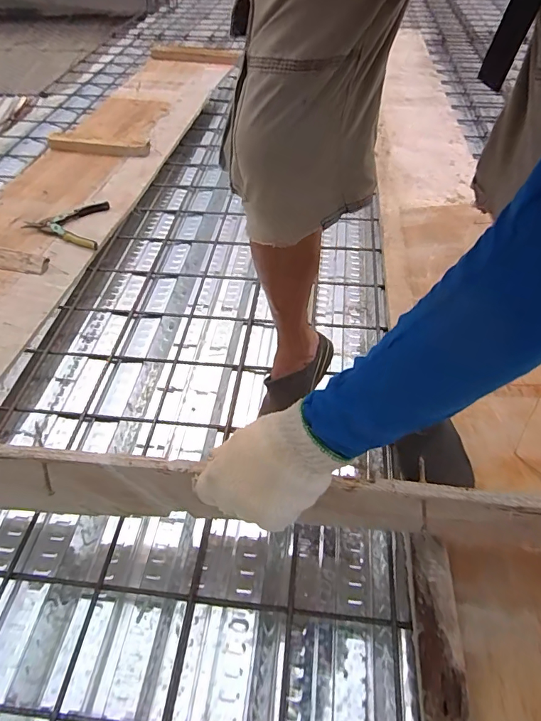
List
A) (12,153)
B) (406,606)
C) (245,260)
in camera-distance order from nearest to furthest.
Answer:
(406,606) → (245,260) → (12,153)

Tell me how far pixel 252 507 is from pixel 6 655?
1.768 feet

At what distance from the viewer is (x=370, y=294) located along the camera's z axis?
1121 millimetres

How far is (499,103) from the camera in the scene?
6.149ft

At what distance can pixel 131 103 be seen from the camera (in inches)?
67.03

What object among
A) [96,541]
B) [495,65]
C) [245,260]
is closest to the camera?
[495,65]

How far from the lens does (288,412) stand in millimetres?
387

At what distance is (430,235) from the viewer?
1.154 metres

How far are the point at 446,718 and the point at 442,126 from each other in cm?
174.8

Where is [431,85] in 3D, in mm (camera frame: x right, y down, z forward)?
(739, -1262, 1924)

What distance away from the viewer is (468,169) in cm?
138.2

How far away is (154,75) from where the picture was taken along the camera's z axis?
6.052ft

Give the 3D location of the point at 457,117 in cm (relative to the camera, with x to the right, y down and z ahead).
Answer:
(74.3, -96.4, 166.2)

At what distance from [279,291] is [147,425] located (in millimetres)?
449

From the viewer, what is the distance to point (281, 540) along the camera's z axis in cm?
74.4

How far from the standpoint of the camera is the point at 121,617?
0.693m

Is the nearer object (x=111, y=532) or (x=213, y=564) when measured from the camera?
(x=213, y=564)

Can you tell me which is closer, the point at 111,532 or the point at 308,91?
the point at 308,91

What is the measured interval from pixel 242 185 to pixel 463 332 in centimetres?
31.0

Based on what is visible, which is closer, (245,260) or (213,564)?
(213,564)

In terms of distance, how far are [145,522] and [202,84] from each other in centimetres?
176.0

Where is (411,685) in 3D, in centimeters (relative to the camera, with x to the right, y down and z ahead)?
(19.7, 45.3, 59.8)

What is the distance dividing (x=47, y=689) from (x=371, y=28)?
92.6 cm
